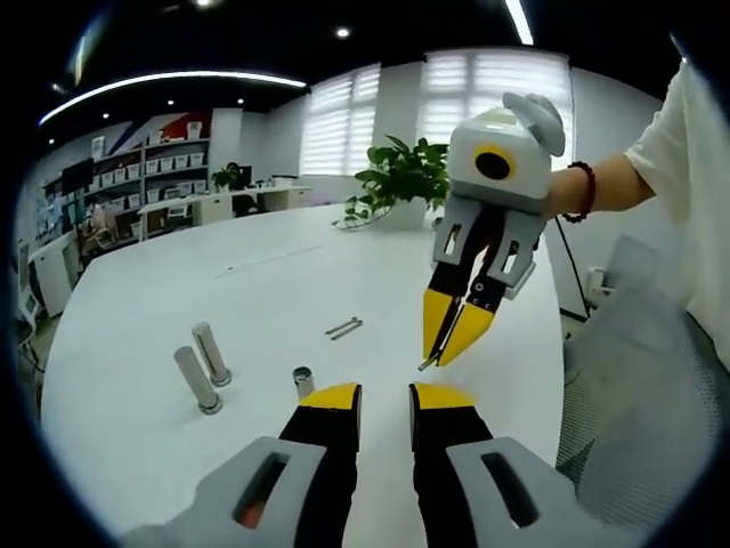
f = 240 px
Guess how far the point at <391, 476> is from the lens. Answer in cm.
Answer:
13.2
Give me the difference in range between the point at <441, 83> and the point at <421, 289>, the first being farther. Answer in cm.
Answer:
160.3
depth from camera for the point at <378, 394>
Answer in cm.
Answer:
20.9
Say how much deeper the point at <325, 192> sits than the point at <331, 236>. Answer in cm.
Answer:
296.5
